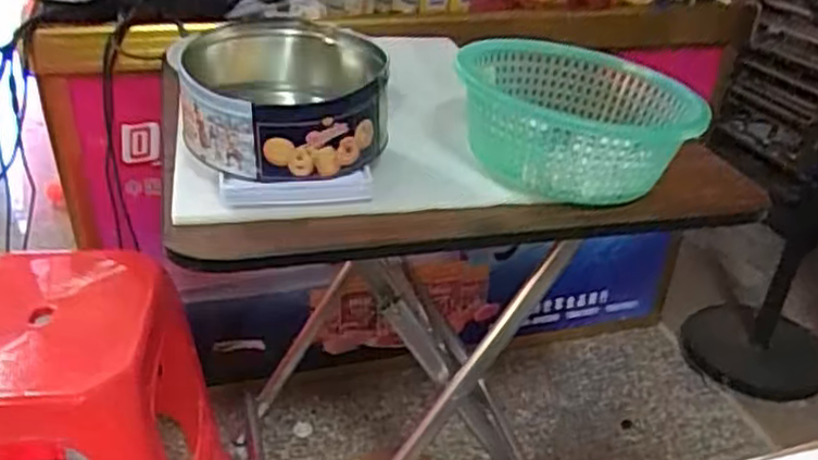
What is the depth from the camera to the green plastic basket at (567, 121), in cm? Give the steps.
Edges: (455, 69), (709, 128)
Physical size parallel to the image plane ≈ 25.5 cm
Size in the image = √((709 - 455)² + (128 - 69)²) = 261 px
Focal length ≈ 760 px
Distance from the camera = focal length × physical size / size in the image = 760 × 25.5 / 261 = 74.3 cm
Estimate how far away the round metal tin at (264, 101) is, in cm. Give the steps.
Edges: (167, 62), (389, 60)
Physical size parallel to the image plane ≈ 20.6 cm
Size in the image = √((389 - 167)² + (62 - 60)²) = 222 px
Distance from the camera = focal length × physical size / size in the image = 760 × 20.6 / 222 = 70.5 cm
